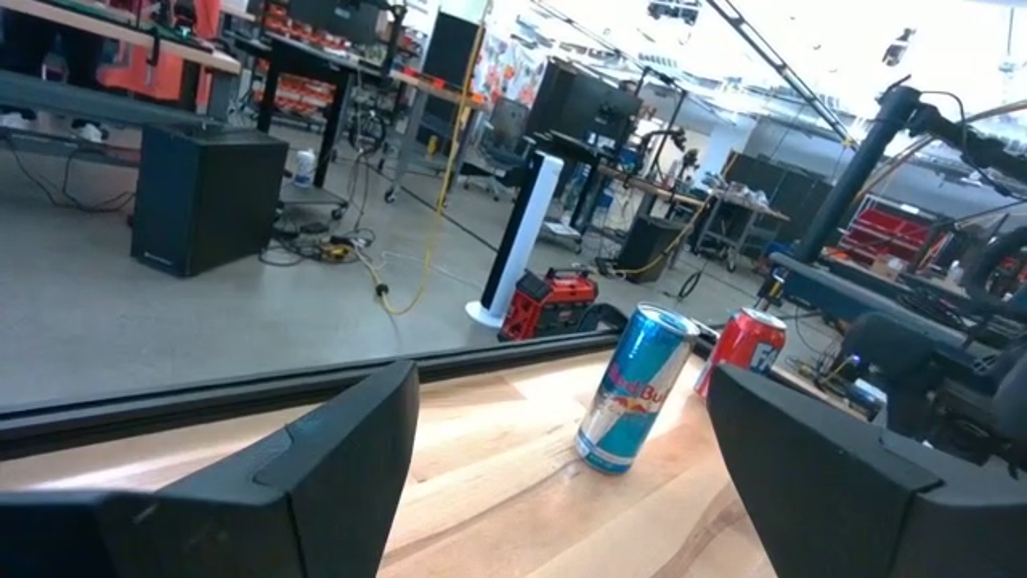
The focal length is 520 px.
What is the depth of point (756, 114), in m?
4.768
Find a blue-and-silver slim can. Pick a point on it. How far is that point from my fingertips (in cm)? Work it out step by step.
Where the fingertips would meet: pixel (566, 385), depth ≈ 11.0 cm
Blue-and-silver slim can: pixel (661, 334), depth ≈ 37.9 cm
Ahead = object depth - fingertip depth = 37.9 - 11.0 = 26.9 cm
Right of the fingertips ≈ 9.5 cm
Down from the fingertips ≈ 1.0 cm
Total distance = √(ahead² + right² + down²) = √(26.9² + 9.5² + 1.0²) = 28.5 cm
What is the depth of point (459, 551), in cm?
29.9
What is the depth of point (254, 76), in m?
3.169
